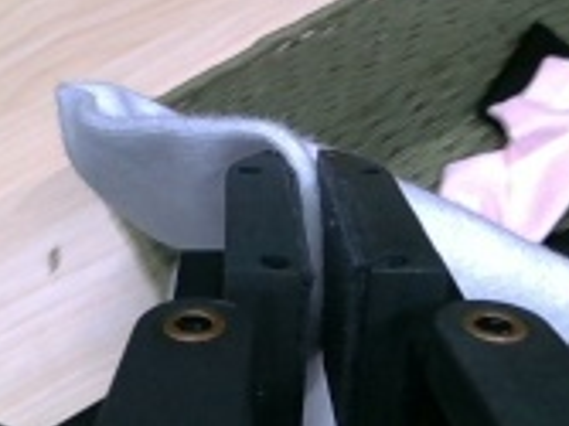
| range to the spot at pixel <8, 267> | 42.6 centimetres |
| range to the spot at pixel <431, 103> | 45.2 centimetres |
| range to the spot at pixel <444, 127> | 44.6 centimetres |
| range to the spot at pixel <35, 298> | 42.0 centimetres |
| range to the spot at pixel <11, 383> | 40.4 centimetres |
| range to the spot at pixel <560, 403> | 6.6 centimetres |
